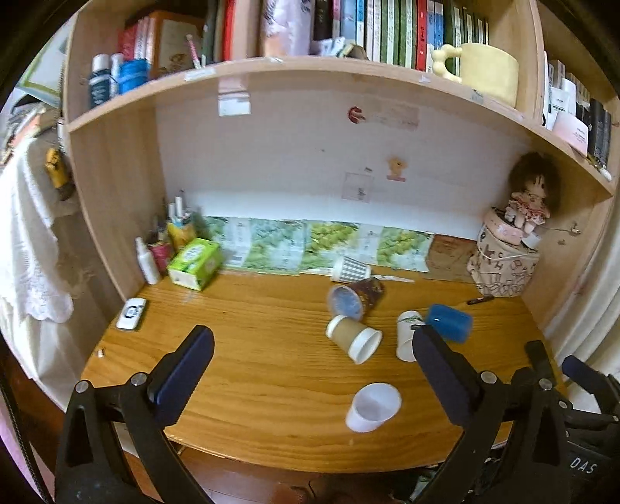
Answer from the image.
Between the translucent white cup near [373, 407] and the dark patterned cup near [355, 299], the greater distance from the camera belongs to the dark patterned cup.
The breadth of the brown paper cup near [353, 338] is about 61 millimeters.
Seen from the camera, the brown paper cup near [353, 338] lies at a depth of 380 millimeters.
